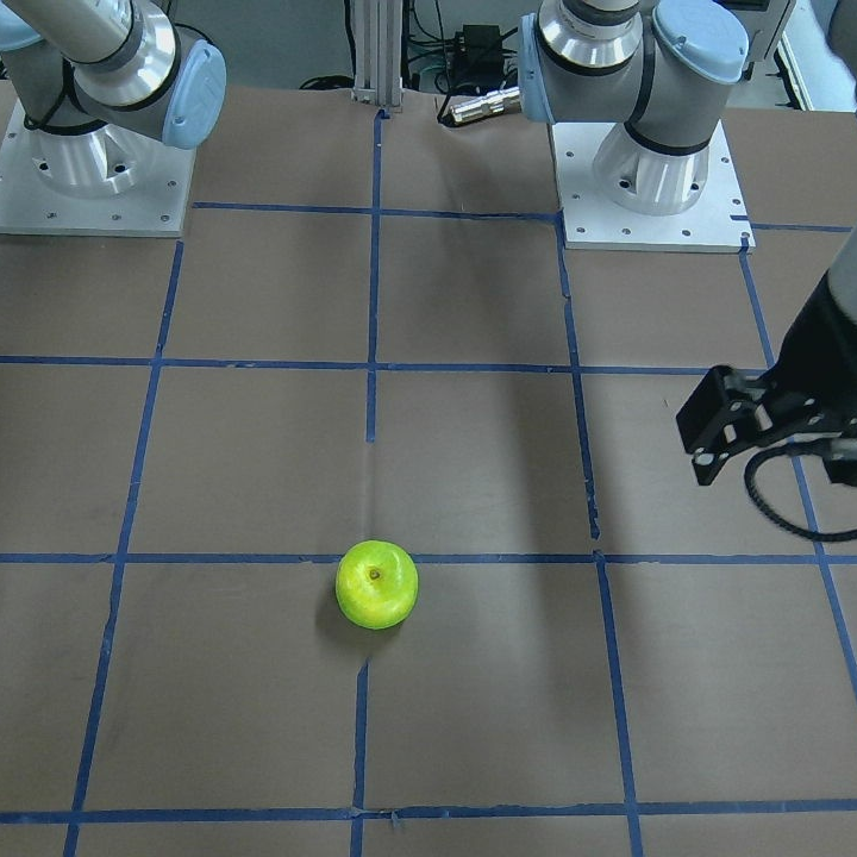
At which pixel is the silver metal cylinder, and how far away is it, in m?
(492, 102), 1.179 m
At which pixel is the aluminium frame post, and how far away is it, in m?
(377, 24), 1.088 m
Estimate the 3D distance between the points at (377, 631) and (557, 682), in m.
0.180
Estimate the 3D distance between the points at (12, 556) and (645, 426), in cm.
68.9
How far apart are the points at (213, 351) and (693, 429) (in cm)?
63.3
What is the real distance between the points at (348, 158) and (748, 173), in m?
0.558
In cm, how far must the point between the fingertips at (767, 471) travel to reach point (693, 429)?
8.8
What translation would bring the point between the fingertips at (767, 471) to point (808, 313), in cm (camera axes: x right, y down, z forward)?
-2.9, -8.9, -12.6
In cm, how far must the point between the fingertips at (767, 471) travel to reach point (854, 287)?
19.4
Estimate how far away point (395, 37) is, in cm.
111.0
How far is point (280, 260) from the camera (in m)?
1.040
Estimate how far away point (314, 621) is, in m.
0.817
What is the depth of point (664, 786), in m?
0.758
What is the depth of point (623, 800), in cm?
74.6
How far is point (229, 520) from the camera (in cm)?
86.6
